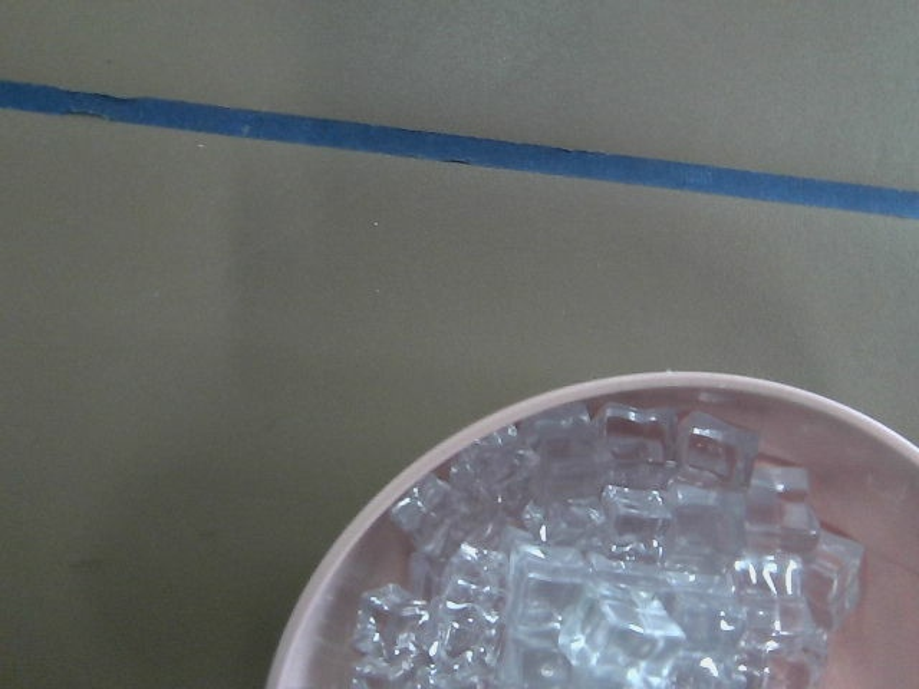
Q: 40mm: is the ice at (715, 451) wider than that?
A: No.
Q: how far away is the ice at (715, 451) from the camera in this shot
Answer in a sentence.
A: Its depth is about 211mm.
